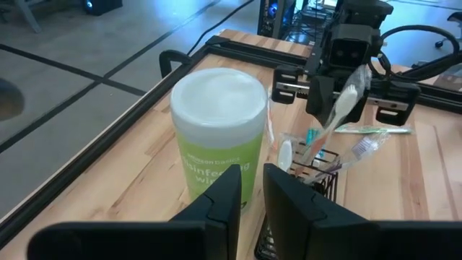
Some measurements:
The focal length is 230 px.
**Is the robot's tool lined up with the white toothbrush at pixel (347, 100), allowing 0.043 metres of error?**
nope

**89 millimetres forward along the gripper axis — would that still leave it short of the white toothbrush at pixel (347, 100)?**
yep

